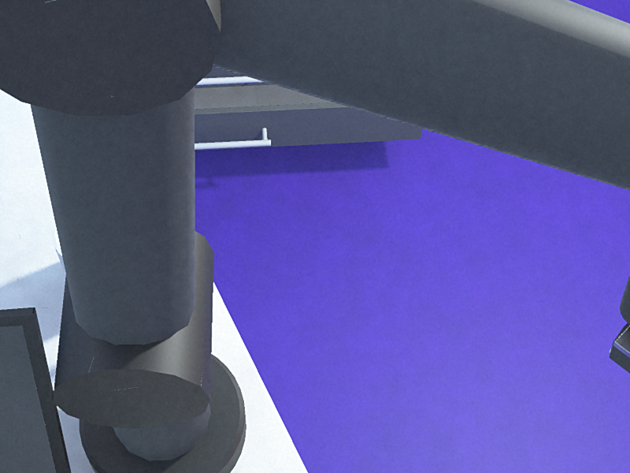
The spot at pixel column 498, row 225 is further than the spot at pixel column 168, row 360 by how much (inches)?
56.5 in.
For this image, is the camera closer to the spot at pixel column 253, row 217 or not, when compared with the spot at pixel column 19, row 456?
Nope.
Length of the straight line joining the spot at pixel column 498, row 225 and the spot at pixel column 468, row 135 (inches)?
64.3 in.
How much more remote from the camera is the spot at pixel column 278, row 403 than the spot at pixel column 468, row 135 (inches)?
55.7 in.
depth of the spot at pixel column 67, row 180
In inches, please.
20.8 in.
